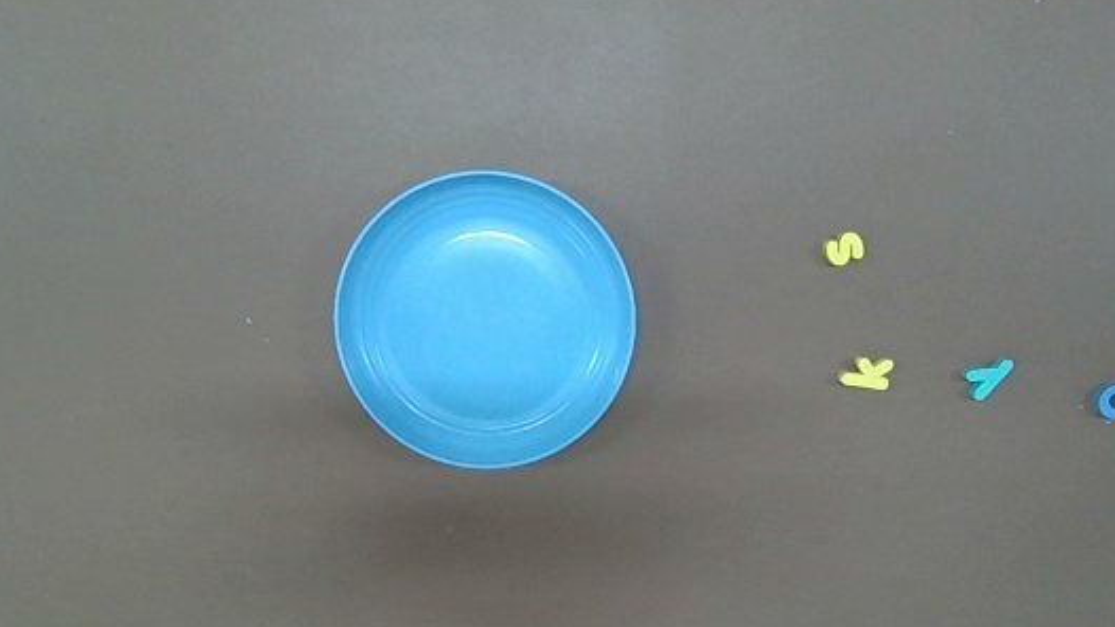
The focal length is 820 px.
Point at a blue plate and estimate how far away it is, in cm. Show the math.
Position in the image: (484, 297)
Edges: (335, 319), (634, 319)
Apparent span = 634 − 335 = 299 px
True span ≈ 19.6 cm
Depth = focal length × true span / apparent span = 820 × 19.6 / 299 = 53.8 cm
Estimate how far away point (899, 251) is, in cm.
55.4
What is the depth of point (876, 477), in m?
0.583
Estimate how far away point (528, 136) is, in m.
0.538
